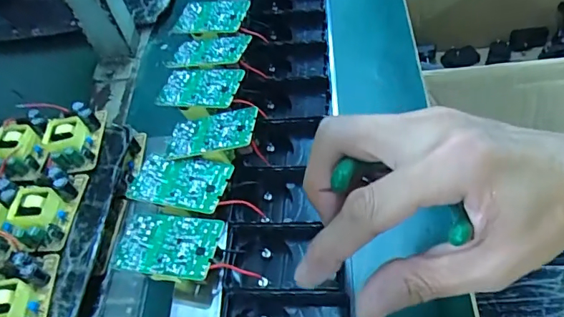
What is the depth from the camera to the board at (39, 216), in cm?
33.9
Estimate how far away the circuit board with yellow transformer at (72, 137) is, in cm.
38.0
